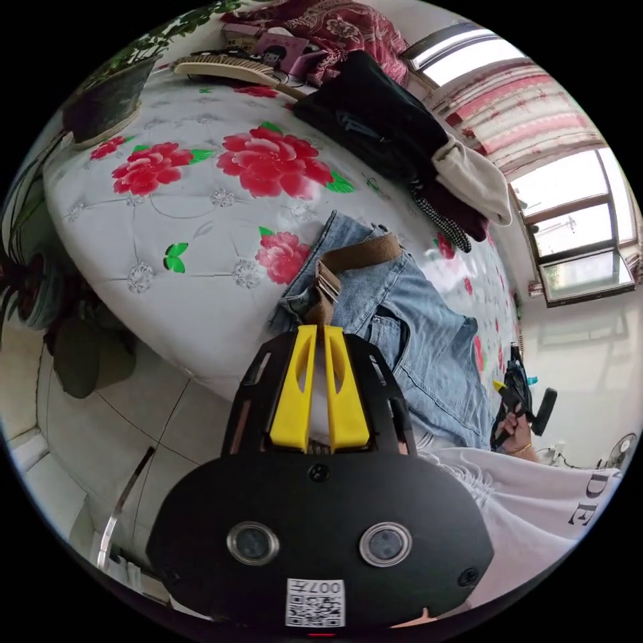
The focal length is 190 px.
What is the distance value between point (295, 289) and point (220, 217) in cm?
14.0

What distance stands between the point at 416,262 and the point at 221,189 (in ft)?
1.36

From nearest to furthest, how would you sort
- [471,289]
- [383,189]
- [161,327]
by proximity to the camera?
1. [161,327]
2. [383,189]
3. [471,289]

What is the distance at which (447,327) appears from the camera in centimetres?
32.7

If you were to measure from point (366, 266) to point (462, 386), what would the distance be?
451 millimetres

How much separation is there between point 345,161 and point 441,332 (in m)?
0.43

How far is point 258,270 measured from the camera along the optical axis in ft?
0.70

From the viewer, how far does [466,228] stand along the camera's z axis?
0.43 m

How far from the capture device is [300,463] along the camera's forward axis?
0.05 meters

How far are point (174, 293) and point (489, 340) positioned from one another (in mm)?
1036

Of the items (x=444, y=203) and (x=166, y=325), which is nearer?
(x=166, y=325)

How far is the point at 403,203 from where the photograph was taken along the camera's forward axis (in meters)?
0.42

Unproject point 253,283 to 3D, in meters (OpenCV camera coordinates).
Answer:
(-0.082, -0.050, 0.208)

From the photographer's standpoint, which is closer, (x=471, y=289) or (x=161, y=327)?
(x=161, y=327)

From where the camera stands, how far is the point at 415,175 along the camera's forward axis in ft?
1.20

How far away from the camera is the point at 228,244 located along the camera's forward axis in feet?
0.66

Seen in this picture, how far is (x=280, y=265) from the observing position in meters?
0.23

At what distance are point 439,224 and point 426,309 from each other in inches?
16.39

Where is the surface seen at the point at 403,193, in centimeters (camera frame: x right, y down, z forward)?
(23.3, -38.5, 43.4)

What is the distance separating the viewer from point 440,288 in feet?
1.43

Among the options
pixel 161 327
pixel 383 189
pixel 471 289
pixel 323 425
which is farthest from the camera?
pixel 471 289

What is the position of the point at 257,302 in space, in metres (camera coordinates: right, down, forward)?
(-0.076, -0.028, 0.208)

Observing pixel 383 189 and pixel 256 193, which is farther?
pixel 383 189
